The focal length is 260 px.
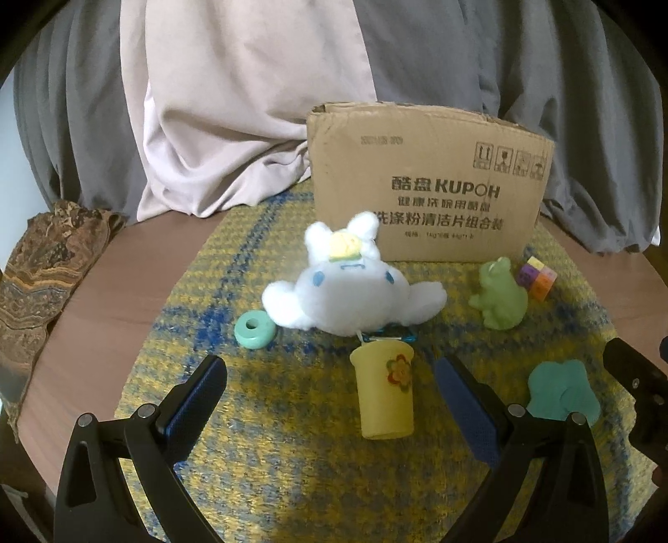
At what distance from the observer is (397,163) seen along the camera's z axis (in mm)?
187

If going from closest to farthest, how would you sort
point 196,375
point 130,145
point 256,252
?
point 196,375
point 256,252
point 130,145

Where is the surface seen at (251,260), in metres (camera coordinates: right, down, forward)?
(-0.094, -0.028, 0.287)

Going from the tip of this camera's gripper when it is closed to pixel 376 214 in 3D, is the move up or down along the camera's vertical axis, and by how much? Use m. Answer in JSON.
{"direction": "up", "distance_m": 0.097}

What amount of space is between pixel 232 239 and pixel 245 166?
0.158 m

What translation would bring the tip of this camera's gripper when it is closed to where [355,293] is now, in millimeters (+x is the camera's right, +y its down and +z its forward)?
(16, -29, 40)

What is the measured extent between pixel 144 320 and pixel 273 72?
40.6cm

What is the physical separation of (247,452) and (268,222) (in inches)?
11.59

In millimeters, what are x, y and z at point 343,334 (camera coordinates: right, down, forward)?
(8, 36, 183)

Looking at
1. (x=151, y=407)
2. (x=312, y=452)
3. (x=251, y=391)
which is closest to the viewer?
(x=151, y=407)

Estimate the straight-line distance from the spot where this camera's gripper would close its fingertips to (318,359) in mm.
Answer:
62

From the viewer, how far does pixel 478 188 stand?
0.190 metres

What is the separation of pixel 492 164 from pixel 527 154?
0.132 ft

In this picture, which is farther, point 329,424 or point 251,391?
point 251,391

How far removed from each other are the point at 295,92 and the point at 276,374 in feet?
1.335

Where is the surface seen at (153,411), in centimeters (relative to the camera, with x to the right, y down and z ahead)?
(-5.8, 4.1, 6.1)

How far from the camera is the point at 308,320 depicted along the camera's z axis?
7.29 inches

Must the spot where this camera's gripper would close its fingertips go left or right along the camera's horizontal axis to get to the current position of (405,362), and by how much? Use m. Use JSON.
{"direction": "right", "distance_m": 0.044}

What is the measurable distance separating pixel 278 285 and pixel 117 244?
454 millimetres

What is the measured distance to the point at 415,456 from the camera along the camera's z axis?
0.128 meters

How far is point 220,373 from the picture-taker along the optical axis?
0.319 ft

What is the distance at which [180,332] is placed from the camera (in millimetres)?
215

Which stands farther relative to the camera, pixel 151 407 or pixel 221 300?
pixel 221 300

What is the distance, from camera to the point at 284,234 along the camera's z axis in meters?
0.323

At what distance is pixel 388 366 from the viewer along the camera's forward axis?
0.466 feet

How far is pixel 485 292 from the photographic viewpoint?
19.3 cm
